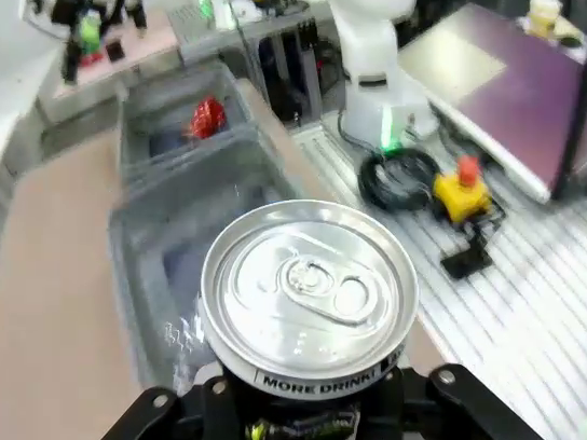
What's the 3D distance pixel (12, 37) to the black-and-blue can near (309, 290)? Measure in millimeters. 3445 mm
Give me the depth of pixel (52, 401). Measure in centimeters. 38.2 cm
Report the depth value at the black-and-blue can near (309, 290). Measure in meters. 0.103 m
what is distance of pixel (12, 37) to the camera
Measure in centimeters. 227.9 cm
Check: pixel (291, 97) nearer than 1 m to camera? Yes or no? no
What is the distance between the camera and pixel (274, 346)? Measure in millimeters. 92 mm
